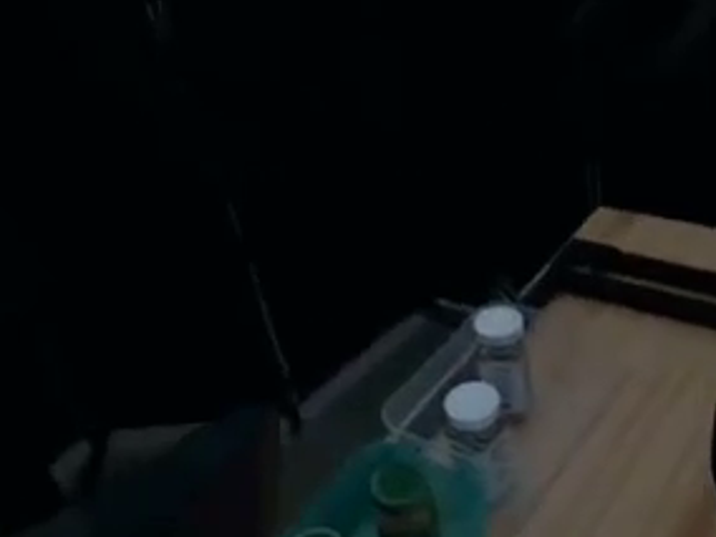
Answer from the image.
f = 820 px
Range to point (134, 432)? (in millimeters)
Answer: 2201 millimeters.
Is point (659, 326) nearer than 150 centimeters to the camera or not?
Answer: Yes.
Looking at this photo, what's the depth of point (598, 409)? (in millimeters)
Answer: It's roughly 769 millimeters from the lens.
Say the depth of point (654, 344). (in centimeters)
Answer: It's 83.0 centimeters away.
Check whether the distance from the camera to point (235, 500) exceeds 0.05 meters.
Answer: Yes.
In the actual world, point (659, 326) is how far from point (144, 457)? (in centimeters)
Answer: 161.0 centimeters or so.
